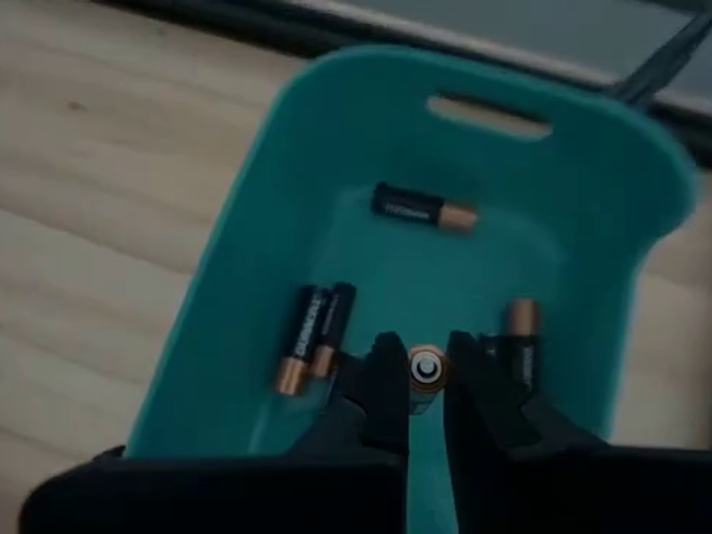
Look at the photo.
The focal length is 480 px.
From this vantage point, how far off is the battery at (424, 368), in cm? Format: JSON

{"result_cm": 9.3}

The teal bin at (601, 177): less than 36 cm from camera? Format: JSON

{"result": true}

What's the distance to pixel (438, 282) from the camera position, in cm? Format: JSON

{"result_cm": 22.5}

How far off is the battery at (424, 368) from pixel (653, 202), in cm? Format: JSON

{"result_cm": 12.4}

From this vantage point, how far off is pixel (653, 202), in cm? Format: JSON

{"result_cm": 16.6}

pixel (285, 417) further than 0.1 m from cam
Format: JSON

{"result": true}

